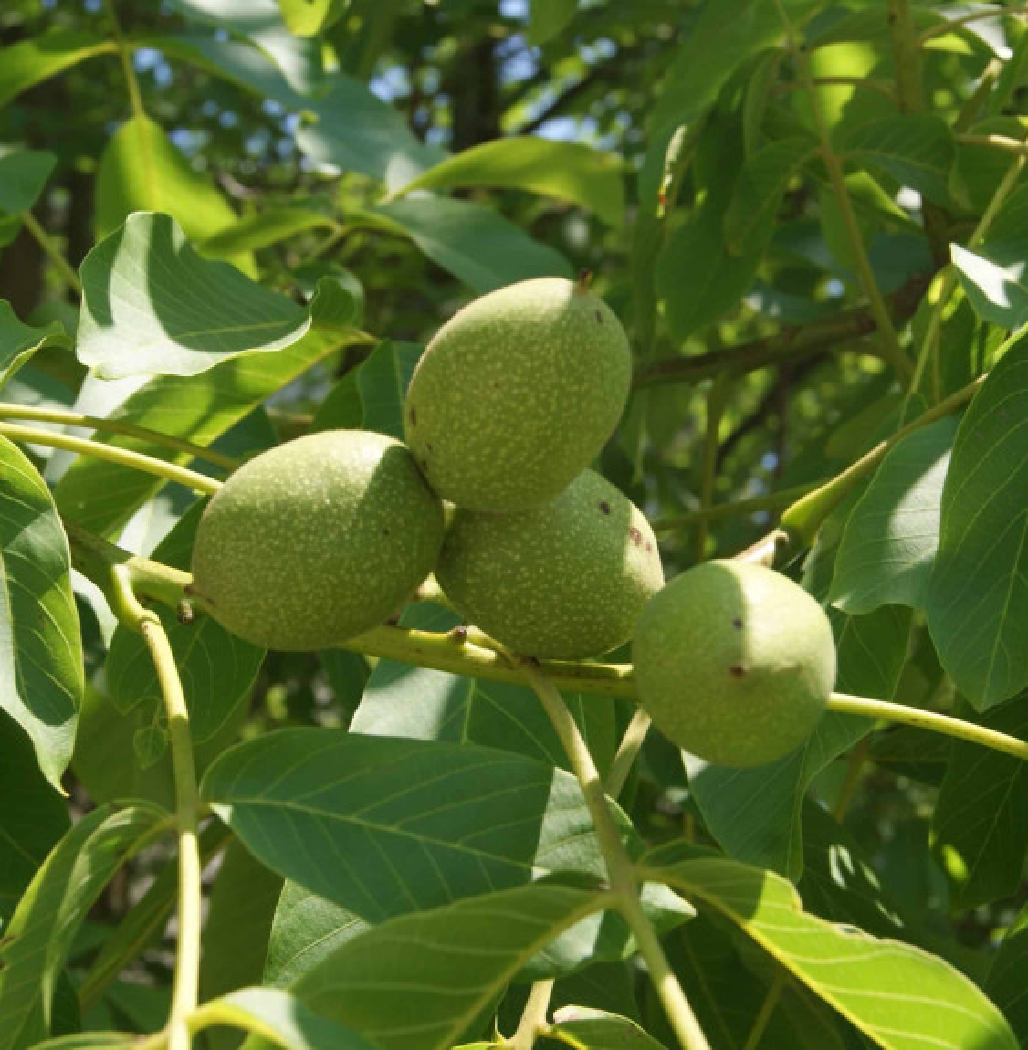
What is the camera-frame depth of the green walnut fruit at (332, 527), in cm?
55.5
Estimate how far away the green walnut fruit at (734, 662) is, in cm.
52.5
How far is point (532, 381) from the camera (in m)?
0.551
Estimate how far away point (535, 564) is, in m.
0.570
